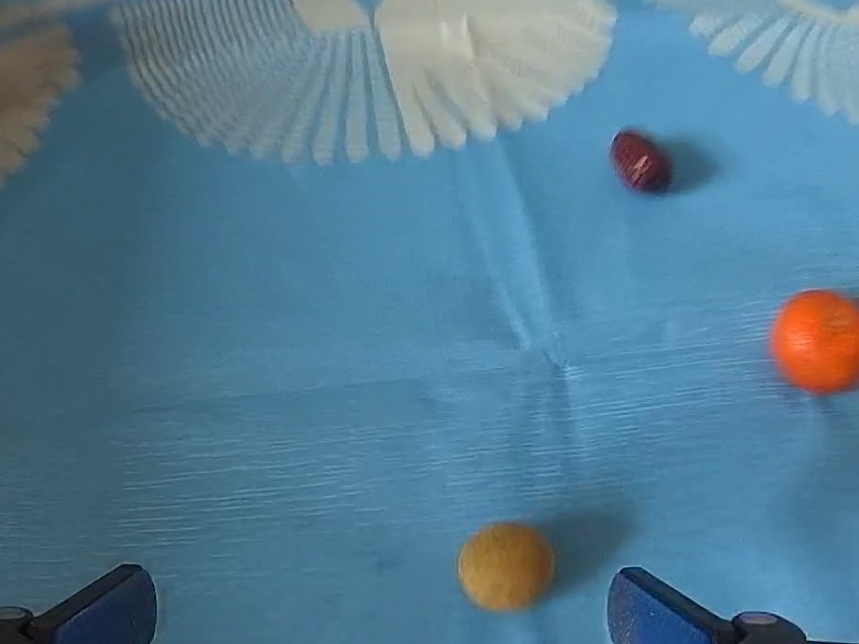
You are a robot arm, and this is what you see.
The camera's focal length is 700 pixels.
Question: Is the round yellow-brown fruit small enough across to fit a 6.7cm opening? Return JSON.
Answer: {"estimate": true}

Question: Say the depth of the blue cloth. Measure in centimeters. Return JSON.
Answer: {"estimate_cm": 23.2}

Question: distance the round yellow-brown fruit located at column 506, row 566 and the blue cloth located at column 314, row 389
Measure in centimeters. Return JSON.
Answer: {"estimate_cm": 8.9}

